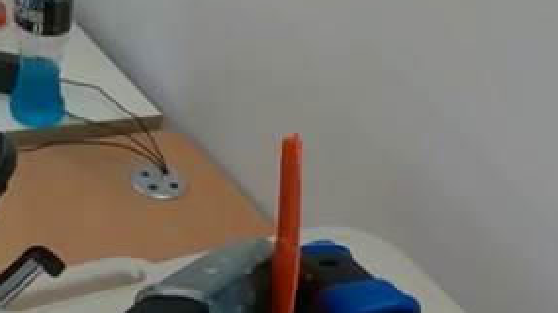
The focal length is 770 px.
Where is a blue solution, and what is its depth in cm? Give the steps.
Position in the image: (34, 92)
Edge pixels: (37, 57), (37, 126)
Apparent size = 126 - 57 = 69 px
Actual size ~ 9.0 cm
Distance from the camera = focal length * actual size / apparent size = 770 * 9.0 / 69 = 100.4 cm
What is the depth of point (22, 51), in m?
0.972
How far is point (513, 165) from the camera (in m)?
0.732
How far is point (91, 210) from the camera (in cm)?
93.2
